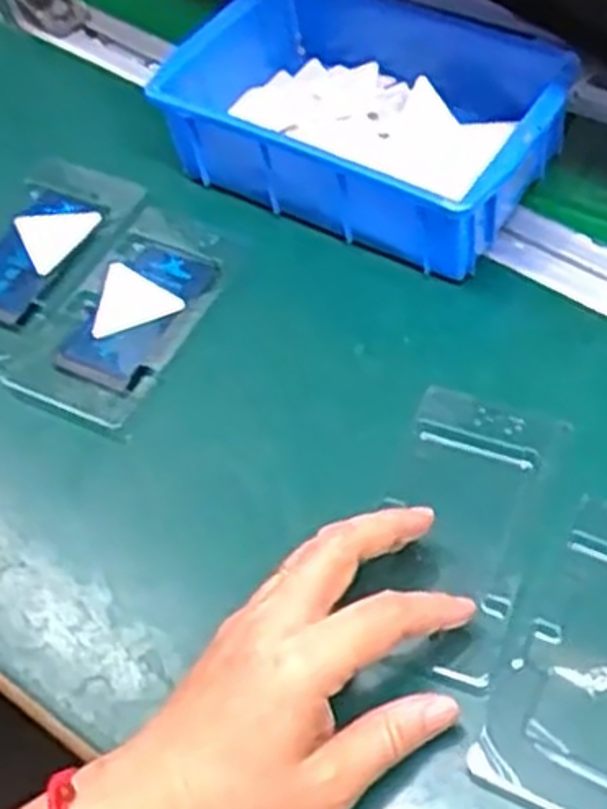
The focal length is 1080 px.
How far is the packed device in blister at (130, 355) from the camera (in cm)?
56.4
